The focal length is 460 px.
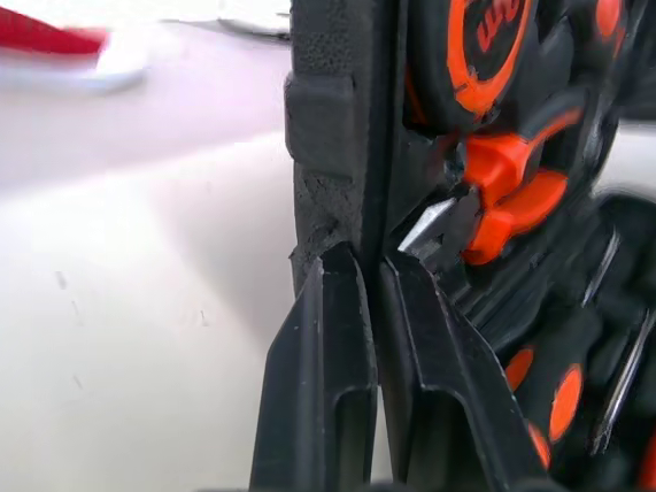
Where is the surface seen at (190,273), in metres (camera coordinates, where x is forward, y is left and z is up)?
(0.192, 0.058, -0.011)

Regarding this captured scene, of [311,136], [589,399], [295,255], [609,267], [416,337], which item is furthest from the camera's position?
[609,267]

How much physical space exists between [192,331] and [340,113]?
0.371 ft

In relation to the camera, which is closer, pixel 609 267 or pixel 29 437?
pixel 29 437

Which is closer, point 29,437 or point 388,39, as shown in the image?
point 388,39

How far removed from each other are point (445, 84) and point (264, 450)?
0.240ft

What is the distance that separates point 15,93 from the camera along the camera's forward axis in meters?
0.326

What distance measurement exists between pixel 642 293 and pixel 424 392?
0.148 meters

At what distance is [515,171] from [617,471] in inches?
3.53

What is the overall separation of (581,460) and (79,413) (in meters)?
0.147

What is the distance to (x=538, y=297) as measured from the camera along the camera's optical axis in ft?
0.534

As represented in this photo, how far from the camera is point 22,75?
344 mm

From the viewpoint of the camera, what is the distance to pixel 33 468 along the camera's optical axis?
0.121 meters

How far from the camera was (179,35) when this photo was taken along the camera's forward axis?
51.7cm

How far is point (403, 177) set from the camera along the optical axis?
9.8 cm

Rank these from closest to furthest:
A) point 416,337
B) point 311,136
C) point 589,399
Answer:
point 416,337 < point 311,136 < point 589,399

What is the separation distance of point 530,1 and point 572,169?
108 mm

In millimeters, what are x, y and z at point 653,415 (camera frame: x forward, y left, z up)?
(139, -99, -52)

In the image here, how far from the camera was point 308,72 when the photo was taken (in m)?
0.087

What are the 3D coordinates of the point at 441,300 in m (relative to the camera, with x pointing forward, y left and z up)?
(0.074, -0.018, -0.009)

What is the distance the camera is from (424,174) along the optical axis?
106 millimetres

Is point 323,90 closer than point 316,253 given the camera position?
Yes

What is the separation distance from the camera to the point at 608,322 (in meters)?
0.159
